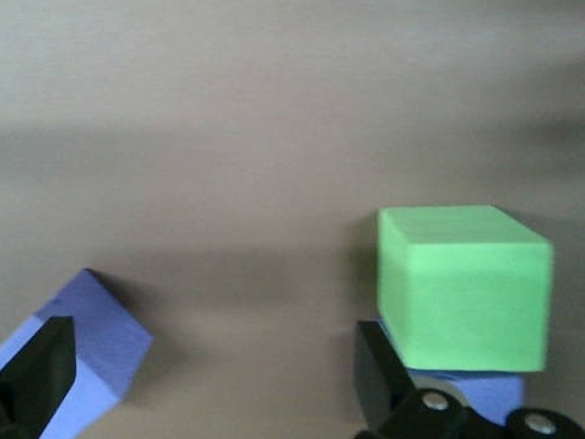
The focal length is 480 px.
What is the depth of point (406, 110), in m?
0.251
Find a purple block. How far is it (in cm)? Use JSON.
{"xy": [112, 342], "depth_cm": 25.6}
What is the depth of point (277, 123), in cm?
25.9
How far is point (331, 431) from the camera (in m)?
0.290
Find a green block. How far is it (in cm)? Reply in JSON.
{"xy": [464, 270], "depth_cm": 20.4}
